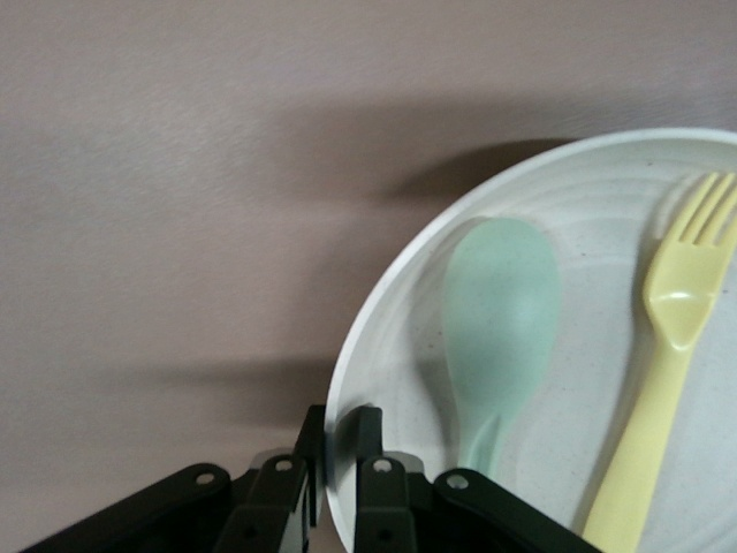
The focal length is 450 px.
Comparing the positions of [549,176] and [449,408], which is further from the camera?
[449,408]

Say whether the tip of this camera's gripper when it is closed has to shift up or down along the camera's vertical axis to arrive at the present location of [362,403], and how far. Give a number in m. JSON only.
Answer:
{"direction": "up", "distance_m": 0.021}

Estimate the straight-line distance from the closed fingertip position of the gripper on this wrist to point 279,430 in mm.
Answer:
26

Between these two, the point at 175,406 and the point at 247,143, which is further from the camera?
the point at 175,406

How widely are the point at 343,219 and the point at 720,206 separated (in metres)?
0.12

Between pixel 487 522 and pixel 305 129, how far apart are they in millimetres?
119

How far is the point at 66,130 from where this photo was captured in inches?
5.51

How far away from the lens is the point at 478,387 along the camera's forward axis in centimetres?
15.7

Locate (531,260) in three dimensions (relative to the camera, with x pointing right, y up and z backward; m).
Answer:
(0.052, 0.007, -0.146)

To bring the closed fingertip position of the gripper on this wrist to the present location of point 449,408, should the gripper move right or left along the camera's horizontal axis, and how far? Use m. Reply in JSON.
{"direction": "right", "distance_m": 0.038}

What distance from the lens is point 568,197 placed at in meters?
0.14

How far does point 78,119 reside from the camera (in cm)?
13.9

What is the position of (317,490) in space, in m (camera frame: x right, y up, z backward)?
(-0.016, -0.062, -0.133)

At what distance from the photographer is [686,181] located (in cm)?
13.8

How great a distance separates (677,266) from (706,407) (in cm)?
5.9

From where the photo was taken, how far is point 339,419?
0.461 ft

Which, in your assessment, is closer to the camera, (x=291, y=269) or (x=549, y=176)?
(x=549, y=176)

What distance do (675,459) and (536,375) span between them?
68 mm

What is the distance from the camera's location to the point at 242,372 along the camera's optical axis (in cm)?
16.3

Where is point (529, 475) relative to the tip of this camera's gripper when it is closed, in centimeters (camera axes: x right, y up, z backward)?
(7.0, -1.2, -0.5)

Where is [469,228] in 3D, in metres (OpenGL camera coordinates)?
(0.031, 0.017, -0.142)

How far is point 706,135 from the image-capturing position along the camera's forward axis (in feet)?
0.40

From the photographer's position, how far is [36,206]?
146 mm

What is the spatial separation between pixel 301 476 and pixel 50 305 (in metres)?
0.11

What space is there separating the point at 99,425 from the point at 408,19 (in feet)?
0.59
